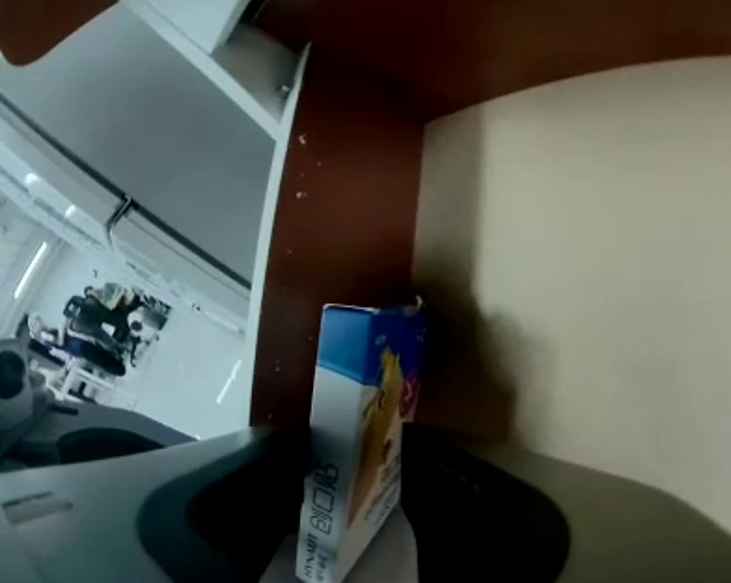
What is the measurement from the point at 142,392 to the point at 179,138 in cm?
357.2

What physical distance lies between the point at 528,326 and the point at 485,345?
2.5cm

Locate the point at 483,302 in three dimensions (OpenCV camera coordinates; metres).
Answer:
(0.065, 0.006, 0.148)

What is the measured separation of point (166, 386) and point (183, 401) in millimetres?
433

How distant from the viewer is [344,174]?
142 millimetres

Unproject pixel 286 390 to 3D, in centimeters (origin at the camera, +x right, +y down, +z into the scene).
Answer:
(-3.8, 4.8, 12.9)

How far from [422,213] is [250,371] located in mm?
140

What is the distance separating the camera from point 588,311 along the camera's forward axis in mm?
110

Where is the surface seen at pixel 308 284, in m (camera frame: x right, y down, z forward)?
(-0.027, -0.004, 0.134)

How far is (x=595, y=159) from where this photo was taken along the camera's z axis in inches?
4.28

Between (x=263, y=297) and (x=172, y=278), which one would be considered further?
(x=172, y=278)

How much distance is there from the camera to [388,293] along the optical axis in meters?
0.170

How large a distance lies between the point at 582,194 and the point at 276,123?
15.9 centimetres

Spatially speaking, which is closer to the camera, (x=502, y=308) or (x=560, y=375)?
(x=560, y=375)

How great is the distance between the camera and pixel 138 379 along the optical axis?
8.715ft

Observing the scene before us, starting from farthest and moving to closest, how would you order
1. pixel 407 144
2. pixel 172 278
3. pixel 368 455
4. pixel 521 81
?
1. pixel 172 278
2. pixel 407 144
3. pixel 521 81
4. pixel 368 455

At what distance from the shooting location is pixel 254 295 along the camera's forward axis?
0.406 ft

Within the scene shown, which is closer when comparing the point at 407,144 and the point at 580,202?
the point at 580,202

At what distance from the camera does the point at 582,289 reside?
11.3 centimetres

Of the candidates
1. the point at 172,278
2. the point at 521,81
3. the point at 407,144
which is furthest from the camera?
the point at 172,278

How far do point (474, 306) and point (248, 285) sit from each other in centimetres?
44.1

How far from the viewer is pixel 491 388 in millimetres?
139

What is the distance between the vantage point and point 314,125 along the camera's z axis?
0.420ft
